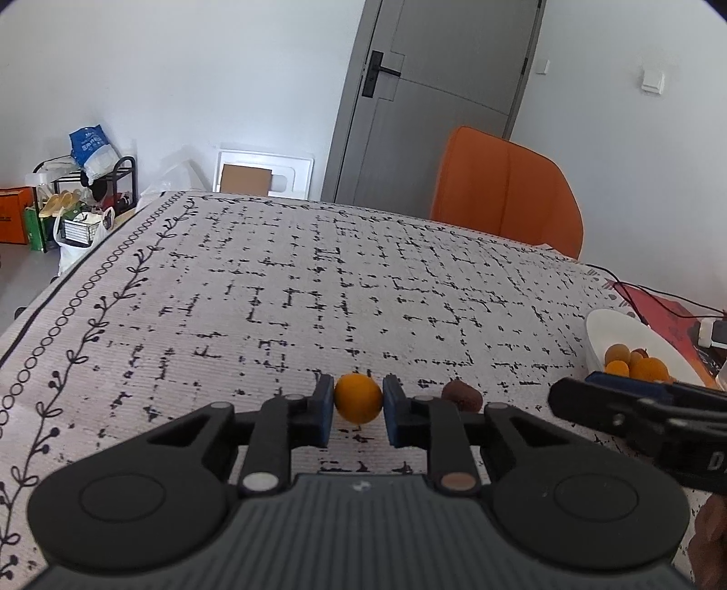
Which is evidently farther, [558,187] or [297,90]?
[297,90]

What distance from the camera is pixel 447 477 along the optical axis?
61mm

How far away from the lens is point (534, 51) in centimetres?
122.7

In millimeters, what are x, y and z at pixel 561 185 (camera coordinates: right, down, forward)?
(536, -314, 749)

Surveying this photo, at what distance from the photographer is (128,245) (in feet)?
0.848

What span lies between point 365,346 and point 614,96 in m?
1.381

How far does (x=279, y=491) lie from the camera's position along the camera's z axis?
0.057 m

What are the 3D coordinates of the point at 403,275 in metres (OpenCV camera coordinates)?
(0.040, -0.026, 0.314)

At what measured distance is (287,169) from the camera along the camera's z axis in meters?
1.521

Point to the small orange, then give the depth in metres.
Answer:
[358,398], 0.130 metres

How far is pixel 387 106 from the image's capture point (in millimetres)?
1408

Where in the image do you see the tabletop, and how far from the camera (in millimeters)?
[318,291], 264 millimeters

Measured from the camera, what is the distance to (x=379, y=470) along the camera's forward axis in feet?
0.506

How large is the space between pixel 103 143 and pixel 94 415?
1.788 meters

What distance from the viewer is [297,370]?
0.629ft

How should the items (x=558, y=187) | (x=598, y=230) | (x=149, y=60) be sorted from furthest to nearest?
1. (x=149, y=60)
2. (x=598, y=230)
3. (x=558, y=187)

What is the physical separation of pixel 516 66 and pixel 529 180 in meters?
1.138

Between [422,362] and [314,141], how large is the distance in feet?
4.999

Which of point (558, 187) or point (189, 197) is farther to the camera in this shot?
point (558, 187)
